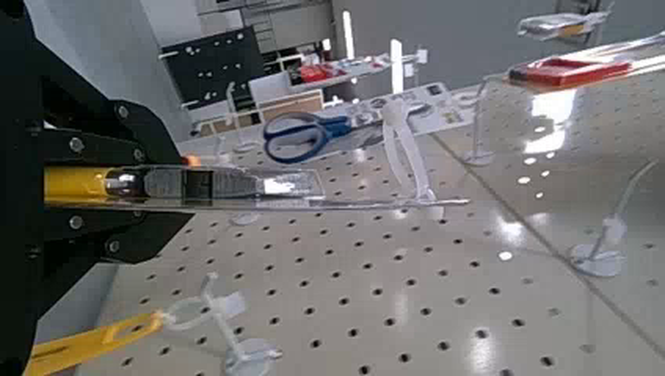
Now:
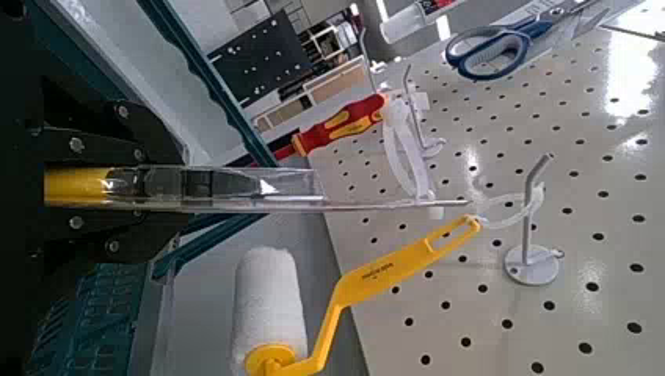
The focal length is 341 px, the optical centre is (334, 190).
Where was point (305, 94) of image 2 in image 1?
[256, 111]
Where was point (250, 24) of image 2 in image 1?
[216, 30]
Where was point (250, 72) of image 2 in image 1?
[204, 77]
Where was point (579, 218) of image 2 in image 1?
[312, 321]
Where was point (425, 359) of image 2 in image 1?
out of view
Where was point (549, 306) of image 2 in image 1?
out of view
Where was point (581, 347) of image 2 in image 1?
out of view
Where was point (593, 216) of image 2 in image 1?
[323, 322]
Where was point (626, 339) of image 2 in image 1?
out of view
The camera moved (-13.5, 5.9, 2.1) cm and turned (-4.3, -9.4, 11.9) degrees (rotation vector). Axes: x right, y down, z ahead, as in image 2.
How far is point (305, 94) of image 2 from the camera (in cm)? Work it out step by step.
Same point in image 1: (256, 111)
Lens distortion: small
Corrected for the turn = (256, 111) rotated by (4.3, 9.4, -11.9) degrees = (295, 98)
Disparity in x = 295 - 305 = -10 px
Pixels from centre = 295 - 334 = -39 px
Depth = (focal length * move right - pixels from centre * move ahead) / disparity = (341 * (-13.5) - (-39) * 2.1) / (-10) = (-4603.5 - (-81.9)) / (-10) = -4521.6 / (-10) = 452.2 cm
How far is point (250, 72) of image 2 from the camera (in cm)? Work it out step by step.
Same point in image 1: (204, 77)
Lens distortion: small
Corrected for the turn = (204, 77) rotated by (4.3, 9.4, -11.9) degrees = (240, 78)
Disparity in x = 240 - 250 = -10 px
Pixels from centre = 240 - 334 = -94 px
Depth = (focal length * move right - pixels from centre * move ahead) / disparity = (341 * (-13.5) - (-94) * 2.1) / (-10) = (-4603.5 - (-197.4)) / (-10) = -4406.1 / (-10) = 440.6 cm
